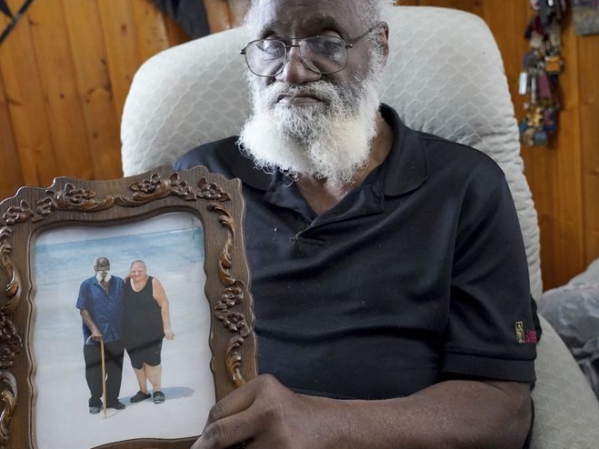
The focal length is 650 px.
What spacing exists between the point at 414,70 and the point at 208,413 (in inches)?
34.4

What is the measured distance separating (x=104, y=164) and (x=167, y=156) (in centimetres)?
97

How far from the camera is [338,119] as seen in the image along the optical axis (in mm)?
1118

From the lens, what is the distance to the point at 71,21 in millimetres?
2153

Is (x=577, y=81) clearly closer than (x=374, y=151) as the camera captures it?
No

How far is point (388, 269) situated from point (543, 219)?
5.03ft

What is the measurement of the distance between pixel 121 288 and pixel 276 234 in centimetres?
35

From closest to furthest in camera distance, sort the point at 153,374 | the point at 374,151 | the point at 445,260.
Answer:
the point at 153,374, the point at 445,260, the point at 374,151

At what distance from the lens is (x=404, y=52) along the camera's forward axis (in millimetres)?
1353

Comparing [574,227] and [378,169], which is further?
[574,227]

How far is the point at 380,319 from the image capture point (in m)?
0.99

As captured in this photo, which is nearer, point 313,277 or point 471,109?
point 313,277

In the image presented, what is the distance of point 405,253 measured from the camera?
1013mm

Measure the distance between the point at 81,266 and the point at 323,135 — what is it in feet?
1.59

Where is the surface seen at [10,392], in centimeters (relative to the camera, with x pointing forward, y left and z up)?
(74, 33, -19)

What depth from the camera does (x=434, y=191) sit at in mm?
1054

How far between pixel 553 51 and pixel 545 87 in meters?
0.12

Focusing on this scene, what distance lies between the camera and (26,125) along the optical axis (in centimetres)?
214

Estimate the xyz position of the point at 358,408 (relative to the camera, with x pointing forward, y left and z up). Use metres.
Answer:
(0.83, -0.07, -0.23)

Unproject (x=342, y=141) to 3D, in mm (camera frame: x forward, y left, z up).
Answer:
(1112, -73, 142)

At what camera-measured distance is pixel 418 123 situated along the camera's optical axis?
52.4 inches

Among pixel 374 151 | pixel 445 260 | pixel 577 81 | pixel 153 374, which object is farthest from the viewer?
pixel 577 81

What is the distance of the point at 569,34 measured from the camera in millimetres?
2071
